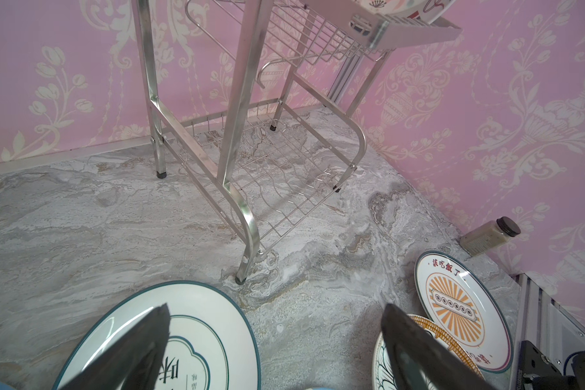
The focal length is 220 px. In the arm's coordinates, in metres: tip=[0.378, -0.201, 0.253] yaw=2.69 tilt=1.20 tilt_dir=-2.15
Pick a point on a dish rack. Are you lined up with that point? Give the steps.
Dish rack: at (253, 161)
Where the gripper would land, going straight down: (211, 369)
Offset right in the picture: about 0.028 m
Offset up in the picture: about 0.355 m
Picture right, in the arm's axes = (cos(yaw), sin(yaw)) = (cos(2.69), sin(2.69)) = (-0.900, 0.436)
Picture up, in the arm's axes = (-sin(yaw), cos(yaw)) = (-0.436, -0.900)
Move = offset right * picture right + offset up * picture up = 0.028 * (-0.900, 0.436) + 0.355 * (-0.436, -0.900) = (-0.180, -0.307) m
Target = tip + move = (0.378, -0.201) + (-0.180, -0.307) = (0.198, -0.508) m
Distance to move = sqrt((-0.180)^2 + (-0.307)^2) = 0.356 m
Lined up (within 0.02 m)? 0.356 >= 0.02, so no
